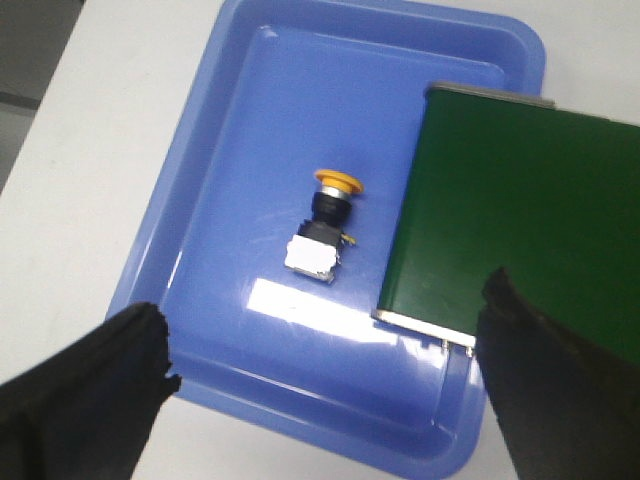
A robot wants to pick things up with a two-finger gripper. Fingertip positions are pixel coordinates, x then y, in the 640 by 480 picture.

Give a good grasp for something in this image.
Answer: [[293, 219], [370, 244]]

